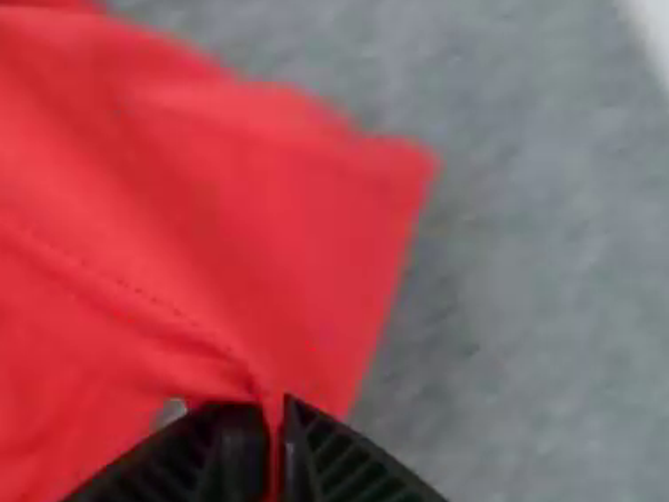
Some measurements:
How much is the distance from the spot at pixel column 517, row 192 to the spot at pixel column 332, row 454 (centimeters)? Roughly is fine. Approximately 22 cm.
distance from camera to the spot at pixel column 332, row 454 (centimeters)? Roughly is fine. Approximately 11 cm.
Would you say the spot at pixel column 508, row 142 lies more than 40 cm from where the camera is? No.
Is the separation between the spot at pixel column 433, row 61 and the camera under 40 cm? Yes.
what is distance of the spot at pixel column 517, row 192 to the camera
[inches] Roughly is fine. Approximately 13 in.
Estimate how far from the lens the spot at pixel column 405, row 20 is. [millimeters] Approximately 283 mm.
